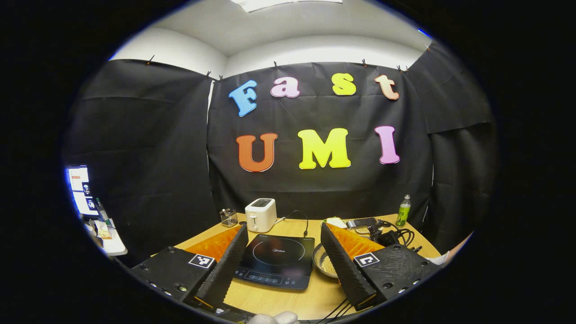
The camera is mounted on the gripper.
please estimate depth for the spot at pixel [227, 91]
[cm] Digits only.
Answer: 105.4
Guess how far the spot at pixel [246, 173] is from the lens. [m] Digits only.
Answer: 1.025
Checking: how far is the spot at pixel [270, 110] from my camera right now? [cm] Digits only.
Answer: 99.3
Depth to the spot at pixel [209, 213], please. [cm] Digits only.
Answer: 98.9
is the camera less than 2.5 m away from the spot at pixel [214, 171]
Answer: yes
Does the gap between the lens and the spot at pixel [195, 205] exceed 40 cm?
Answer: yes
